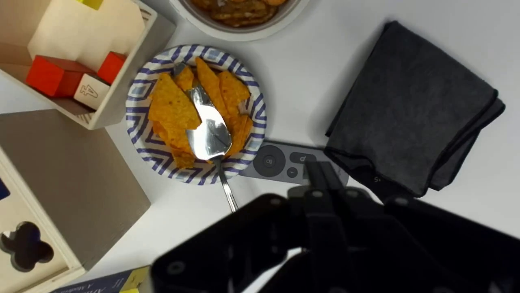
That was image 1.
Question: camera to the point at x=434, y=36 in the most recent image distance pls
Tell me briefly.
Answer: Maybe 33.3 cm.

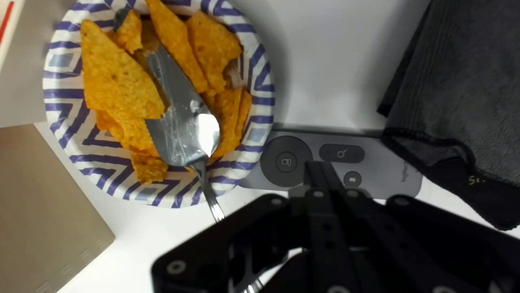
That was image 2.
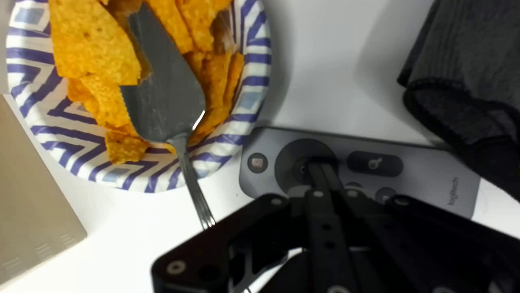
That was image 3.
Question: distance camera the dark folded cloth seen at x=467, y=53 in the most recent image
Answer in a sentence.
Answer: The camera is 12.8 cm from the dark folded cloth seen at x=467, y=53 in the most recent image.

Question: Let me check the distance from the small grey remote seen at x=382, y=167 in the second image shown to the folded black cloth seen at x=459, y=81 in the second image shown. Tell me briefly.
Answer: approx 7.3 cm

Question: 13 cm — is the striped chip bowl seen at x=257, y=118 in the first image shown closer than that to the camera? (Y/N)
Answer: N.

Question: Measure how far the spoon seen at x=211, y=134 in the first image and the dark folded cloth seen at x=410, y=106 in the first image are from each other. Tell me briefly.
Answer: Straight line: 22.5 cm.

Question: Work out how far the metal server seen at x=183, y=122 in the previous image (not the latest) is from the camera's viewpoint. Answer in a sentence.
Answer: It's about 20.0 cm away.

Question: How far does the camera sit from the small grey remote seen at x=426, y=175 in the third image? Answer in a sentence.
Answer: That's 17.5 cm.

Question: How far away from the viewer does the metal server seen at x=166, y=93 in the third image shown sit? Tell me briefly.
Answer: Roughly 16.9 cm.

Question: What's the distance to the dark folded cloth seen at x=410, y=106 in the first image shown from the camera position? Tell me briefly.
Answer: 33.5 cm.

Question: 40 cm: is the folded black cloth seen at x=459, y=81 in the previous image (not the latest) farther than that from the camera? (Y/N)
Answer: N.

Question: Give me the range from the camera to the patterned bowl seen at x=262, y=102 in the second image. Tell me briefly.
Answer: Depth: 18.5 cm.

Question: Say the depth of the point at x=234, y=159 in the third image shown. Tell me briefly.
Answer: Around 19.4 cm.

